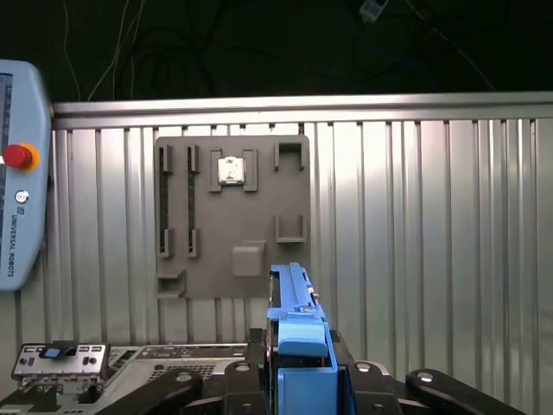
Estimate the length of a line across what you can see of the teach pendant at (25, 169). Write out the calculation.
Physical size: about 28.4 cm
Edges: (25, 62), (25, 282)
Apparent size = 282 - 62 = 220 px
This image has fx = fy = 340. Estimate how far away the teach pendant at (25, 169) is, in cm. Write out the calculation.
Depth = focal length * physical size / apparent size = 340 * 28.4 / 220 = 43.9 cm
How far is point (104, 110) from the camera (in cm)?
46.5
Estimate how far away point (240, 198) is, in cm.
45.9
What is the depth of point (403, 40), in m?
1.312
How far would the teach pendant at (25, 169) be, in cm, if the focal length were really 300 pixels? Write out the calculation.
Depth = focal length * physical size / apparent size = 300 * 28.4 / 220 = 38.7 cm
